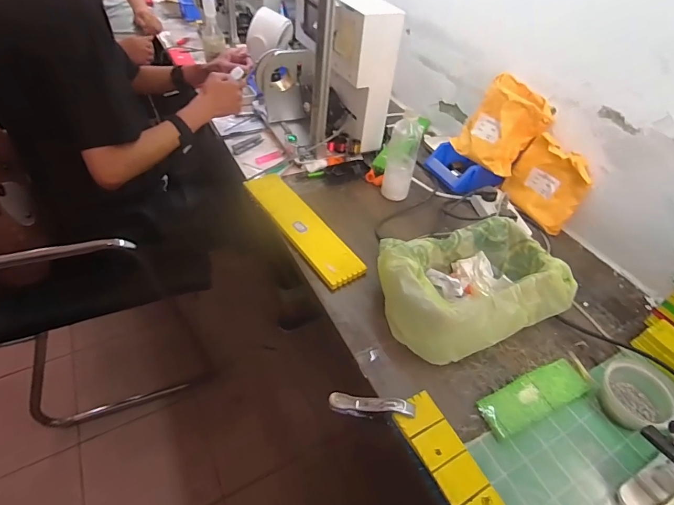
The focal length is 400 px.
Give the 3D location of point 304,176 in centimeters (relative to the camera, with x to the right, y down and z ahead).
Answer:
(-7.6, -18.1, 93.4)

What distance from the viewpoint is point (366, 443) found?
1.217 meters

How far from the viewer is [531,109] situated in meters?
0.818

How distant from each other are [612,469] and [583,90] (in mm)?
649

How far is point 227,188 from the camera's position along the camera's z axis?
131.4 cm

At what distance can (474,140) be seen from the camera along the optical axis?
89.5 centimetres

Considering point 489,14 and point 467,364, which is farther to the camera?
point 489,14

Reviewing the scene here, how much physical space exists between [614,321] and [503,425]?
32.6cm

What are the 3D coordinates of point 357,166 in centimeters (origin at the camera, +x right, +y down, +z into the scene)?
(5.0, -20.4, 92.7)

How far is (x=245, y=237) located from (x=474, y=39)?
0.908 metres

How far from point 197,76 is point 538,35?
0.877 meters

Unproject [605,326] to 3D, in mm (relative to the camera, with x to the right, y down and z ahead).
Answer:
(471, 127, 689)

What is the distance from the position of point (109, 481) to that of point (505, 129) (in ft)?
4.311

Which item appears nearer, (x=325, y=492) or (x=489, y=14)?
(x=489, y=14)

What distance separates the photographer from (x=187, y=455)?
3.689 ft

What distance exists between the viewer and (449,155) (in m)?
0.969

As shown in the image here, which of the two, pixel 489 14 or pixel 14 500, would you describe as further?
pixel 14 500

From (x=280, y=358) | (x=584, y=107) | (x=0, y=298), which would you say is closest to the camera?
(x=584, y=107)

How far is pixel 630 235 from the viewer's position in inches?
29.30

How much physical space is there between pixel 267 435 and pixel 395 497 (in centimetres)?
40.4

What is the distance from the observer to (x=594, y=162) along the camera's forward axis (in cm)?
76.2

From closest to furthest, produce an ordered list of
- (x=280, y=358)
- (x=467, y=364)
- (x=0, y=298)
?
1. (x=467, y=364)
2. (x=0, y=298)
3. (x=280, y=358)

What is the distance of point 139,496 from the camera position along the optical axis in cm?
106.8
